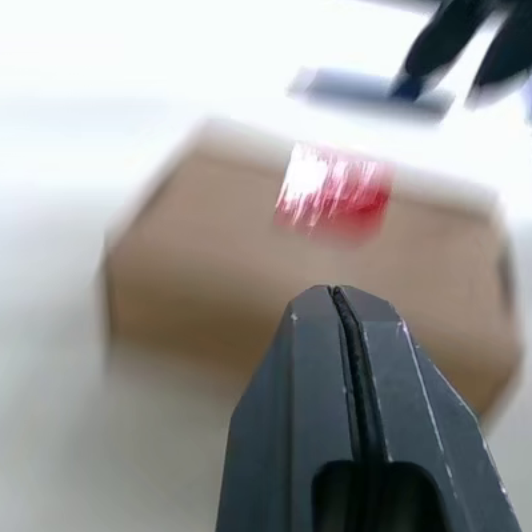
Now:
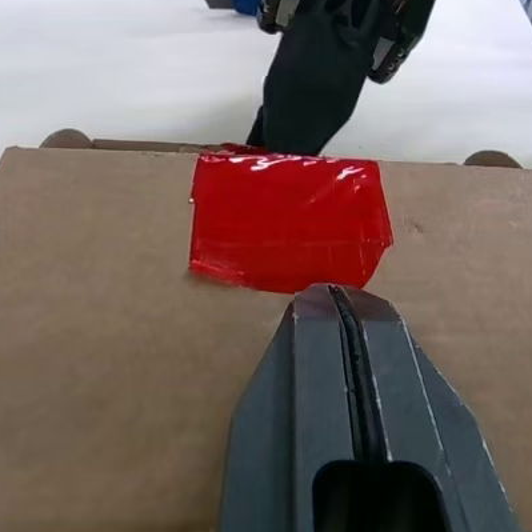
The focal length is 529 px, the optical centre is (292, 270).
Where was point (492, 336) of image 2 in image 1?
[459, 252]
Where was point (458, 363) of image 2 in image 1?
[438, 258]
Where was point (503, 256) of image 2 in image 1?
[474, 222]
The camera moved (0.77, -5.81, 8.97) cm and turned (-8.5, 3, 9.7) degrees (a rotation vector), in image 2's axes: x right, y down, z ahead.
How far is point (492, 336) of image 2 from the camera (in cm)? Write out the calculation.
Match in image 1: (459, 252)
Lens distortion: small
Without the rotation = (459, 252) rotated by (8.5, -3, -9.7) degrees = (420, 148)
Parallax in y = 148 - 336 = -188 px
Pixels from centre = 148 - 270 = -122 px
Depth = (focal length * move down - pixels from centre * move ahead) / parallax = (529 * (-5.81) - (-122) * 8.97) / (-188) = (-3073.49 - (-1094.34)) / (-188) = -1979.15 / (-188) = 10.5 cm
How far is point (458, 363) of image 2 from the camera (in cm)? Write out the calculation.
Match in image 1: (438, 258)
Lens distortion: small
Without the rotation = (438, 258) rotated by (8.5, -3, -9.7) degrees = (400, 157)
Parallax in y = 157 - 363 = -206 px
Pixels from centre = 157 - 270 = -113 px
Depth = (focal length * move down - pixels from centre * move ahead) / parallax = (529 * (-5.81) - (-113) * 8.97) / (-206) = (-3073.49 - (-1013.61)) / (-206) = -2059.88 / (-206) = 10.0 cm
